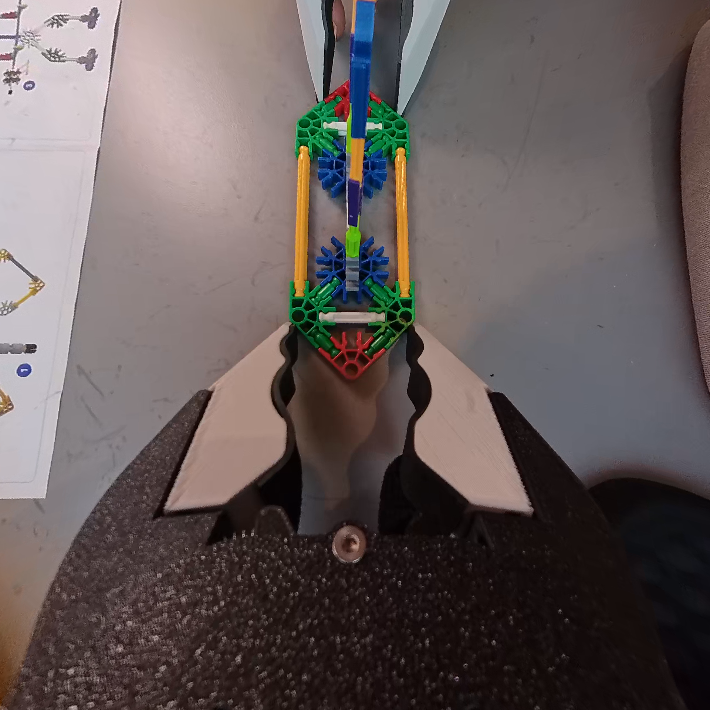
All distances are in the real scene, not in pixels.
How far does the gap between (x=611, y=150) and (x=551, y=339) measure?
4.77 inches

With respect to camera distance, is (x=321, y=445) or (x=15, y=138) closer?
(x=321, y=445)

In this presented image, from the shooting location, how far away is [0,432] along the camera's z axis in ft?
0.472

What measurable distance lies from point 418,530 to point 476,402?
76 mm

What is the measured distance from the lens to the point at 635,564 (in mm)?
121

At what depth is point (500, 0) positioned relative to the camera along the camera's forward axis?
0.189m

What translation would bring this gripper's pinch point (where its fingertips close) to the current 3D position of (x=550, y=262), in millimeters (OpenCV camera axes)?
(106, -36, 9)

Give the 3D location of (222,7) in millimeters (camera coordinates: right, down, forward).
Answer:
(-83, -217, 186)

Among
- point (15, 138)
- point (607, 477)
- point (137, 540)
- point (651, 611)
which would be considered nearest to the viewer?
point (137, 540)

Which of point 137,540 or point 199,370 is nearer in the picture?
point 137,540

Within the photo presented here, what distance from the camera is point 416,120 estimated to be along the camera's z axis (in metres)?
0.175

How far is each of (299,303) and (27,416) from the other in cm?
14.3

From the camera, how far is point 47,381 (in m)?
0.148

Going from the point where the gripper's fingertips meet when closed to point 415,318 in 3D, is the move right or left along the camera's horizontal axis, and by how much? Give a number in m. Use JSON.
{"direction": "right", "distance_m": 0.032}

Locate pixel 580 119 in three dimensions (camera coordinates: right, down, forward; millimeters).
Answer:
(133, -139, 176)

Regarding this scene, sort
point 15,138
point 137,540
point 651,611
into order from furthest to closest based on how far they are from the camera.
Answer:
point 15,138 > point 651,611 > point 137,540

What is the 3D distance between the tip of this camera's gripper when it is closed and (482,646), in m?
0.125

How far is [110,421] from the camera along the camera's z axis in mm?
146

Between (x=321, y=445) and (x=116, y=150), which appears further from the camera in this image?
(x=116, y=150)

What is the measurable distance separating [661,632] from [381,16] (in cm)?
34.2

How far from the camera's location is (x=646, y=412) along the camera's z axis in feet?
0.490

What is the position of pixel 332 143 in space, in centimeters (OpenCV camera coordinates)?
(-1.2, -11.6, 16.4)

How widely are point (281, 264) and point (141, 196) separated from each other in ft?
0.291

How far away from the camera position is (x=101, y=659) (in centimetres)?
4.0

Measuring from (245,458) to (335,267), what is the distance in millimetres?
111

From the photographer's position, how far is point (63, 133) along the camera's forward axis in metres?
0.171

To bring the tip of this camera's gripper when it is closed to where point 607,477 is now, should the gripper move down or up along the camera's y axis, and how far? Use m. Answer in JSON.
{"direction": "down", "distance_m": 0.074}
